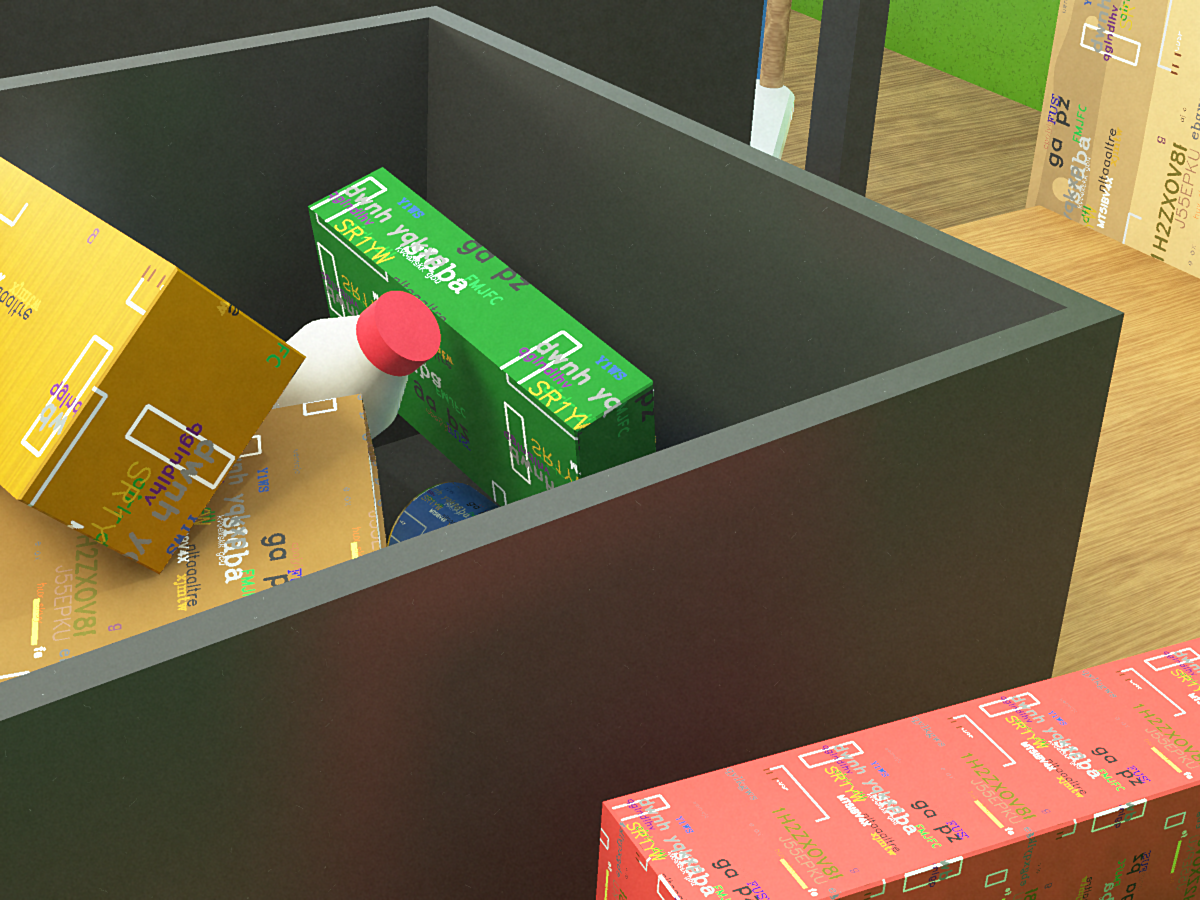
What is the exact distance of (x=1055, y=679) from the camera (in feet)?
1.864

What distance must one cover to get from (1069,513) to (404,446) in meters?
0.406

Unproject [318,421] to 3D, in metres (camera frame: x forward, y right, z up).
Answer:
(0.715, -0.102, 0.010)

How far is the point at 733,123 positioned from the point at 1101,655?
82.1 centimetres

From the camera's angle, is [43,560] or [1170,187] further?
[1170,187]

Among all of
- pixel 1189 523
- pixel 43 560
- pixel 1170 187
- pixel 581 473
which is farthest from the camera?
pixel 1170 187

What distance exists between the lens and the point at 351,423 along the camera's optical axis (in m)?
0.713

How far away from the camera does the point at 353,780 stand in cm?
50.9

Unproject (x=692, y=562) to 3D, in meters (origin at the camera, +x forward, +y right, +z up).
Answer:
(0.561, 0.026, -0.032)

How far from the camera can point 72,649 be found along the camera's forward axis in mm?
645

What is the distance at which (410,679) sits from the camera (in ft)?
1.662

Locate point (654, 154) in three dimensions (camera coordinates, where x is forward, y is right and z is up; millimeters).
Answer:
(802, 22, 121)

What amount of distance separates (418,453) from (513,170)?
0.173m

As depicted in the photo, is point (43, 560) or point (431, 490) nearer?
point (43, 560)

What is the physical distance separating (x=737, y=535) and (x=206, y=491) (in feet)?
0.649

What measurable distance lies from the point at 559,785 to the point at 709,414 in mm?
284

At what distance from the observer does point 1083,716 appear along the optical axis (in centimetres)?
55.3

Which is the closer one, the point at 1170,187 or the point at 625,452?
the point at 625,452

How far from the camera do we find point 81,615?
0.655 meters

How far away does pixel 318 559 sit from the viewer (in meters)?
0.665

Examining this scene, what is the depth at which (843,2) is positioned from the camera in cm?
201.8

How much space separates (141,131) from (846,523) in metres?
0.389

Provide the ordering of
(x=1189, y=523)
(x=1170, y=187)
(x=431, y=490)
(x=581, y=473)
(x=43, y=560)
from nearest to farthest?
(x=43, y=560) < (x=581, y=473) < (x=431, y=490) < (x=1189, y=523) < (x=1170, y=187)
